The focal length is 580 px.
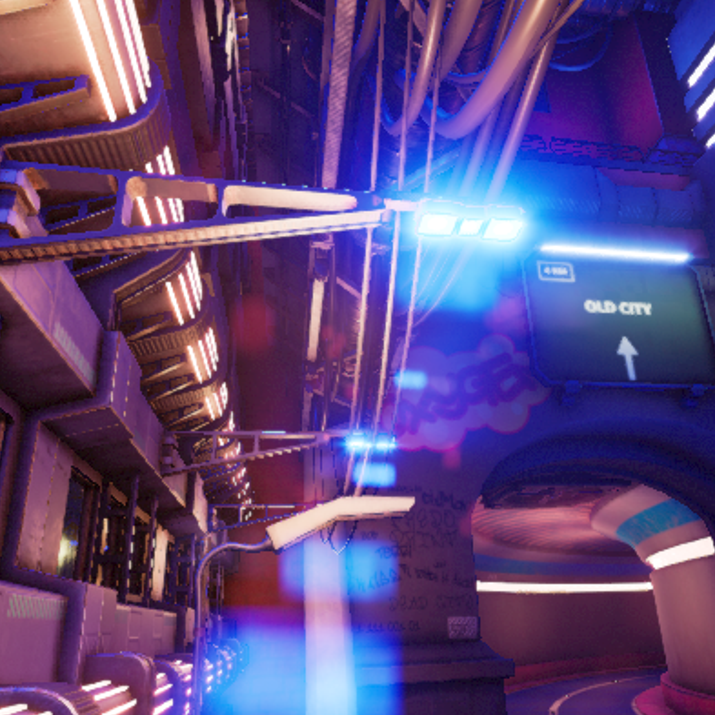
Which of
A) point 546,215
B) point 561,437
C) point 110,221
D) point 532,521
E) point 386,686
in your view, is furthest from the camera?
point 532,521

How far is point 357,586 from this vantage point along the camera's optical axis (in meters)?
17.3

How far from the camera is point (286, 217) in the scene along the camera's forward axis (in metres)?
3.77

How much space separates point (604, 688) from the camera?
40917 mm

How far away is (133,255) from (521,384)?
56.8ft

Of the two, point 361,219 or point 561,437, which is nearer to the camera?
point 361,219

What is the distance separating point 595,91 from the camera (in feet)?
146

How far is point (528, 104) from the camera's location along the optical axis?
4.89 metres

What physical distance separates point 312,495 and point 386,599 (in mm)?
4093

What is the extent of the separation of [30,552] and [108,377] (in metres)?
1.59

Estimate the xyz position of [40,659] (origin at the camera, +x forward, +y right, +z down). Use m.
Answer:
(4.01, -2.20, 2.13)

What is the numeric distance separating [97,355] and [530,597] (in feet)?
184

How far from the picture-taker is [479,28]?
655 centimetres

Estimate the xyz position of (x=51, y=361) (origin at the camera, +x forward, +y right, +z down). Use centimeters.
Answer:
(458, -228, 6)

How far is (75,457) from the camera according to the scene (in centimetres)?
629

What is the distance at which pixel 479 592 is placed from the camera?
4687cm

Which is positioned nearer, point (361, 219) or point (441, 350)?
point (361, 219)

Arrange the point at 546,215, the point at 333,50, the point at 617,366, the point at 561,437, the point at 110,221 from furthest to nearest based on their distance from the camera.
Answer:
1. the point at 546,215
2. the point at 561,437
3. the point at 617,366
4. the point at 333,50
5. the point at 110,221

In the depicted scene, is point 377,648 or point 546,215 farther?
point 546,215

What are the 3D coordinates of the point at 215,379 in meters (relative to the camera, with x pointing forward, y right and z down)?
(9.28, -2.18, 0.39)

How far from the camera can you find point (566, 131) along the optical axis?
138 feet

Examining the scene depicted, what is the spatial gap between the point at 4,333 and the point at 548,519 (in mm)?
41671

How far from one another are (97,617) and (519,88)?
601 centimetres
